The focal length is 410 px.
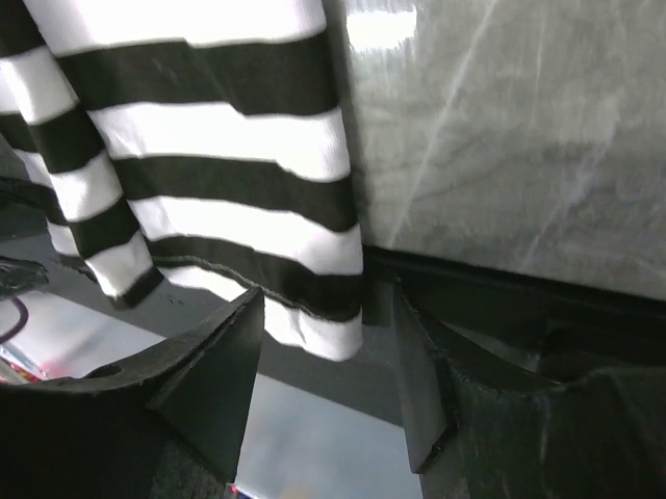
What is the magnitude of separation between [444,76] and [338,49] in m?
0.03

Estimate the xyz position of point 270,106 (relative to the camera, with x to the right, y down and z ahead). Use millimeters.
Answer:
(-19, -38, 109)

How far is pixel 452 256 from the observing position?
124 mm

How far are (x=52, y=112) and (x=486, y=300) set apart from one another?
0.16m

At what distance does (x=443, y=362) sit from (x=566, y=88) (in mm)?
60

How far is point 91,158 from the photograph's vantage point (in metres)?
0.15

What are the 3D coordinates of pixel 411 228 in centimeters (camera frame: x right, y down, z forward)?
(2.1, -0.6, 12.4)

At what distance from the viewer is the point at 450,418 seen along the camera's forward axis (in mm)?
68

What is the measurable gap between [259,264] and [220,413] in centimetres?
7.3

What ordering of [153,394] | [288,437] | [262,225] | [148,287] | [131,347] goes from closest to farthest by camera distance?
[153,394] < [262,225] < [148,287] < [288,437] < [131,347]

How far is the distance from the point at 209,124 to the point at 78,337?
377mm

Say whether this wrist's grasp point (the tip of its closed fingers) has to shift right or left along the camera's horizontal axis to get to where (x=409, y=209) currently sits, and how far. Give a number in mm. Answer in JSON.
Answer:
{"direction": "right", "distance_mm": 25}

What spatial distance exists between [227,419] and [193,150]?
0.296ft

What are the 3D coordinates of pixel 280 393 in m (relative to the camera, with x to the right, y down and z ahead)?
(-0.039, 0.094, 0.262)

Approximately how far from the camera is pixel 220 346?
0.314 ft

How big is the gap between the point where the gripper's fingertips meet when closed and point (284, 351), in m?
0.08

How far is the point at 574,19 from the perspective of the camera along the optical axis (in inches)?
2.88

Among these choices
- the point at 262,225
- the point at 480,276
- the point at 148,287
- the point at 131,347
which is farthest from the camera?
the point at 131,347

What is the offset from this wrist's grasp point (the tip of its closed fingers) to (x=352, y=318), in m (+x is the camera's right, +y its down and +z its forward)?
(0.009, 0.007, -0.001)

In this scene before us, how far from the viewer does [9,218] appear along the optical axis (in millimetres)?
234

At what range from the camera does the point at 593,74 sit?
7.7 cm

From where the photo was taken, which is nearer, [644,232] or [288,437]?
[644,232]

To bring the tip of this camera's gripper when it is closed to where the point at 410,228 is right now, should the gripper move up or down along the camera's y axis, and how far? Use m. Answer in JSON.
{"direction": "up", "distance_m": 0.024}

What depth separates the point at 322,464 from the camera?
325 mm

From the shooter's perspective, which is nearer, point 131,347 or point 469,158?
point 469,158

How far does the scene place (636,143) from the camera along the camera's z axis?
0.08m

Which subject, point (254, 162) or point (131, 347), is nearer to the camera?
point (254, 162)
